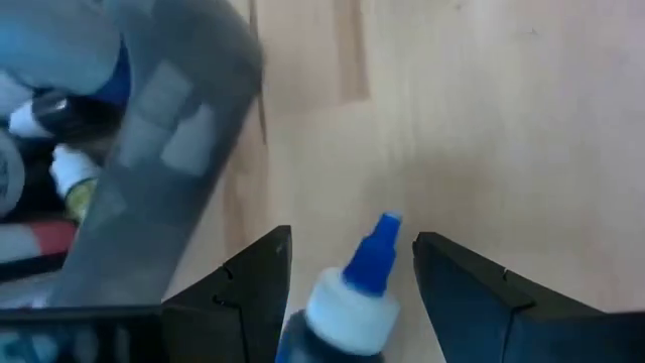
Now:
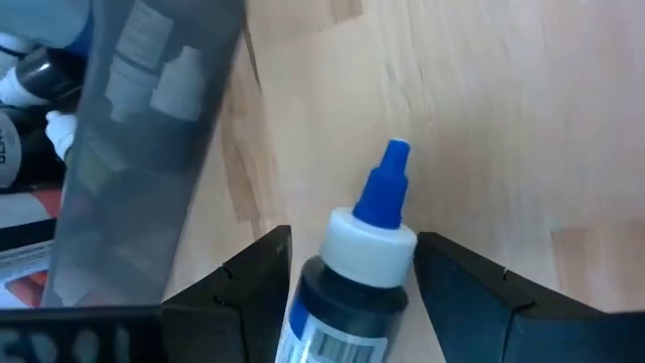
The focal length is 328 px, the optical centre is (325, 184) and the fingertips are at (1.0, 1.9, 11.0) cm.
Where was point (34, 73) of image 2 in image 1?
[50, 110]
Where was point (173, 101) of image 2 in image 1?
[182, 156]
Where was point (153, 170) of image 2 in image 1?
[153, 219]
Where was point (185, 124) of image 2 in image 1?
[190, 178]
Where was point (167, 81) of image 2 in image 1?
[180, 138]
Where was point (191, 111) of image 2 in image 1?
[197, 166]
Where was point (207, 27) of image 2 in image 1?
[223, 91]
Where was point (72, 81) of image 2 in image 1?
[84, 120]
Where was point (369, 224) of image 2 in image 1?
[356, 292]
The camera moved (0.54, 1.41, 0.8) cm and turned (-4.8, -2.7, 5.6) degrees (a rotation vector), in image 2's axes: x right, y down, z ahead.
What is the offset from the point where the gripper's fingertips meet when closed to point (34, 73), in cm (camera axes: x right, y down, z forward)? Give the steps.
In image 1: (50, 110)
Lens distortion: small
Without the rotation = (50, 110) rotated by (4.8, 2.7, -5.6) degrees = (64, 110)
Parallax in y = 110 - 73 = 37 px
Pixels from centre = 110 - 184 = -74 px
Depth = (focal length * move down - pixels from centre * move ahead) / parallax = (328 * 1.41 - (-74) * 0.8) / 37 = (462.48 - (-59.2)) / 37 = 521.68 / 37 = 14.1 cm
Right of the camera ~ -12.7 cm
Down from the camera ~ -4.9 cm
From the fingertips = (right, down, depth) - fingertips = (-12.7, -4.9, 14.1) - (1.0, 1.9, 11.0) = (-13.7, -6.8, 3.1) cm
Between the fingers? no
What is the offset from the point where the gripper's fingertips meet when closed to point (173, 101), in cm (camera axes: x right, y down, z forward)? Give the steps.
In image 1: (182, 156)
Lens distortion: small
Without the rotation = (182, 156) rotated by (4.8, 2.7, -5.6) degrees = (196, 142)
Parallax in y = 142 - 101 = 41 px
Pixels from centre = 142 - 184 = -42 px
Depth = (focal length * move down - pixels from centre * move ahead) / parallax = (328 * 1.41 - (-42) * 0.8) / 41 = (462.48 - (-33.6)) / 41 = 496.08 / 41 = 12.1 cm
Right of the camera = (x - centre x) * depth / focal length = (173 - 325) * 12.1 / 328 = -5.6 cm
Down from the camera = (y - centre y) * depth / focal length = (101 - 184) * 12.1 / 328 = -3.1 cm
From the fingertips = (right, down, depth) - fingertips = (-5.6, -3.1, 12.1) - (1.0, 1.9, 11.0) = (-6.6, -5.0, 1.1) cm
Between the fingers? no
